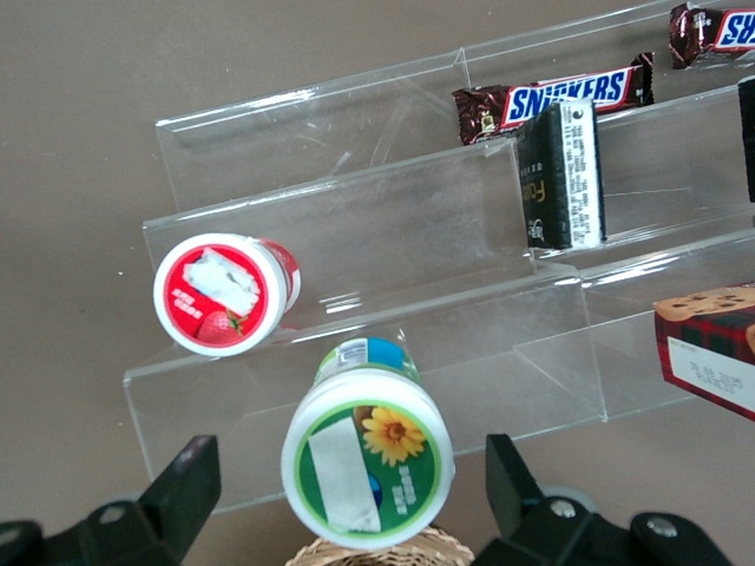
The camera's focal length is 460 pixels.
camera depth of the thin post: not found
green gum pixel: (367, 456)
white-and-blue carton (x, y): can't see any white-and-blue carton
